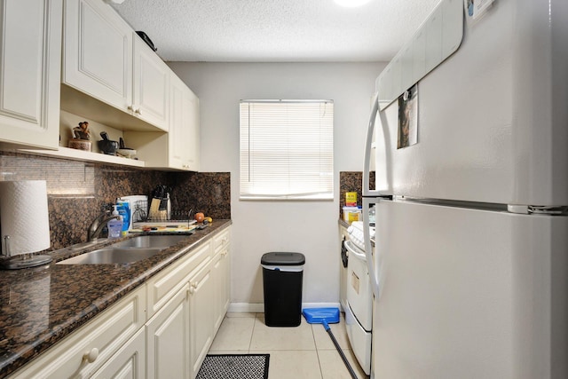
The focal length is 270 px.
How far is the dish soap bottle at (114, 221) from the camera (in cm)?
177.5
